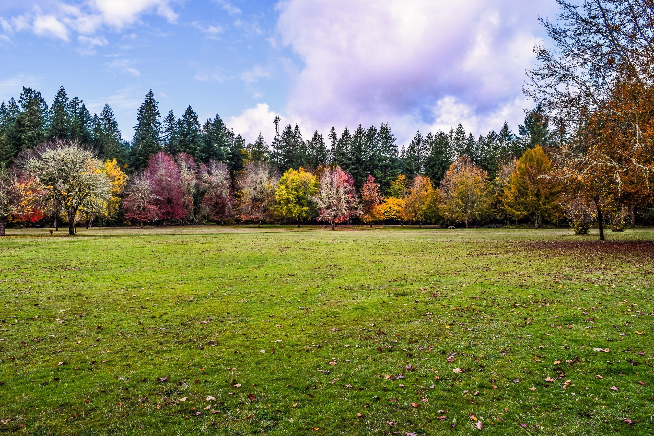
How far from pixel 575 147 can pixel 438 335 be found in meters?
20.4

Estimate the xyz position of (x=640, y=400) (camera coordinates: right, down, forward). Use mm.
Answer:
(4429, 2577, 4758)

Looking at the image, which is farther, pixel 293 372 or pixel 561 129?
pixel 561 129

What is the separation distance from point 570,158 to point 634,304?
14205 mm

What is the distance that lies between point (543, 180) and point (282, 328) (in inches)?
1127

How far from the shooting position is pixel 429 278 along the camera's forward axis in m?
14.4

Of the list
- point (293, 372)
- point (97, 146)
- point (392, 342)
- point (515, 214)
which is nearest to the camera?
point (293, 372)

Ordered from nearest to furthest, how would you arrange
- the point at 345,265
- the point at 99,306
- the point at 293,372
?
the point at 293,372, the point at 99,306, the point at 345,265

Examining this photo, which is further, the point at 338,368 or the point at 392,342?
the point at 392,342

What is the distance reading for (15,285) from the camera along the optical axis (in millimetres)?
12820

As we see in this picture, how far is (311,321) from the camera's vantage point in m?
8.84

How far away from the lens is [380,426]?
430 cm

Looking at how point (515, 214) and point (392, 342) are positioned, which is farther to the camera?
point (515, 214)

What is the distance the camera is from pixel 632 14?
1728 cm

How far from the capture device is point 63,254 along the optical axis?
2175 centimetres

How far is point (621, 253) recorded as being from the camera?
20.1m

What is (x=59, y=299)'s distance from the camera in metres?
11.0

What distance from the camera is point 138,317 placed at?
29.9 feet

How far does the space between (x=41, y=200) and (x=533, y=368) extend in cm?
4851

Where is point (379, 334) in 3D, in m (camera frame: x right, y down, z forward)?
(1.21, 2.70, 7.77)

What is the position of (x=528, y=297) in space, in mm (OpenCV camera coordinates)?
(6455, 2535, 10766)

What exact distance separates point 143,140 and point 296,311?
83429mm

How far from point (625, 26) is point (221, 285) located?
24.3 m
